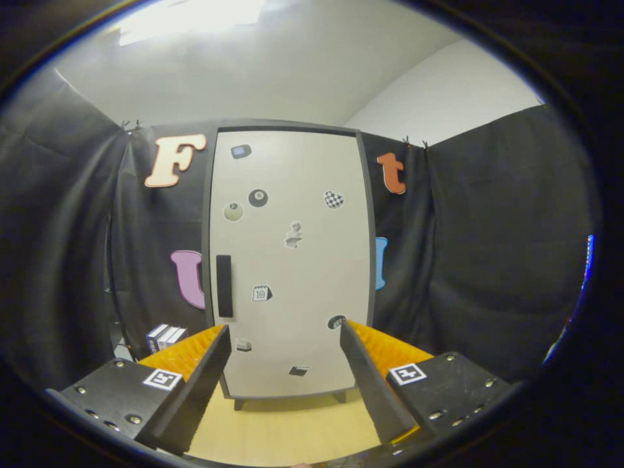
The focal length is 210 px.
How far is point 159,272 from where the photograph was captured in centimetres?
68.8

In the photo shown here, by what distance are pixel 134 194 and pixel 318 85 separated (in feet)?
5.59

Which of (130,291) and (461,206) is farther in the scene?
(461,206)

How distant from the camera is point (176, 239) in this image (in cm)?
72.2

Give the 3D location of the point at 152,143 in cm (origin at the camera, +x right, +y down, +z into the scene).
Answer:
(-71.7, -49.9, 69.5)

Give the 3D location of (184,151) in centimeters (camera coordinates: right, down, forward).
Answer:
(-53.8, -42.5, 73.8)

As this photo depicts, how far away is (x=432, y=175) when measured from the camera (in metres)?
1.11

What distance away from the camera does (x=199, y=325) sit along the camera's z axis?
0.71m

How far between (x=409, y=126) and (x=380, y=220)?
927 mm

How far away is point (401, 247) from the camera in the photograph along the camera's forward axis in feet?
3.47

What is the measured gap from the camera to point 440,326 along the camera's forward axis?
92.7 cm

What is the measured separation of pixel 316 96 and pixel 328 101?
134mm

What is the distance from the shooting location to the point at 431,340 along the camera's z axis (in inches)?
37.53

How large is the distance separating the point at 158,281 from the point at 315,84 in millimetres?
1977

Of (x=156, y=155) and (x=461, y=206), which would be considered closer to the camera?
(x=156, y=155)

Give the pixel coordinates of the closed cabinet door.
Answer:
[292, 260]

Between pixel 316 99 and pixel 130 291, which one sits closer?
pixel 130 291

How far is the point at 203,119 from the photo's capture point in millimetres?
775
